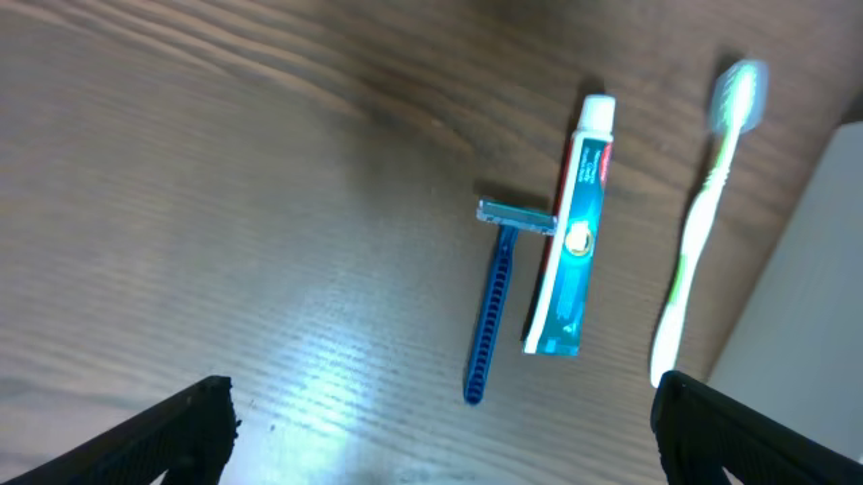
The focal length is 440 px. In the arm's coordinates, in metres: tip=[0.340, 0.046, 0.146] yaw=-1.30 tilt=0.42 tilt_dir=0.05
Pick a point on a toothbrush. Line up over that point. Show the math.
Toothbrush: pixel (742, 85)
Where the gripper would land: (406, 290)
Gap right in the picture ≈ 0.178 m
Gap up in the picture ≈ 0.115 m
Picture right, in the arm's axes = (cos(yaw), sin(yaw)) = (cos(-1.30), sin(-1.30)) = (0.267, -0.964)
Picture up, in the arm's axes = (-sin(yaw), cos(yaw)) = (0.964, 0.267)
Move = gap right × picture right + gap up × picture up = 0.178 × (0.267, -0.964) + 0.115 × (0.964, 0.267) = (0.158, -0.141) m
New position = tip + move = (0.340, 0.046) + (0.158, -0.141) = (0.498, -0.095) m
Length of the move = √(0.158² + (-0.141)²) = 0.212 m
Lined up to begin with (within 0.02 m)? 0.212 ≥ 0.02, so no
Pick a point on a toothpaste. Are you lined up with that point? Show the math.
Toothpaste: pixel (553, 338)
Where the gripper would land: (406, 290)
Gap right in the picture ≈ 0.084 m
Gap up in the picture ≈ -0.026 m
Picture right, in the arm's axes = (cos(yaw), sin(yaw)) = (cos(-1.30), sin(-1.30)) = (0.267, -0.964)
Picture up, in the arm's axes = (-sin(yaw), cos(yaw)) = (0.964, 0.267)
Move = gap right × picture right + gap up × picture up = 0.084 × (0.267, -0.964) + (-0.026) × (0.964, 0.267) = (-0.003, -0.088) m
New position = tip + move = (0.340, 0.046) + (-0.003, -0.088) = (0.337, -0.042) m
Length of the move = √((-0.003)² + (-0.088)²) = 0.088 m
Lined up (within 0.02 m)? 0.088 ≥ 0.02, so no
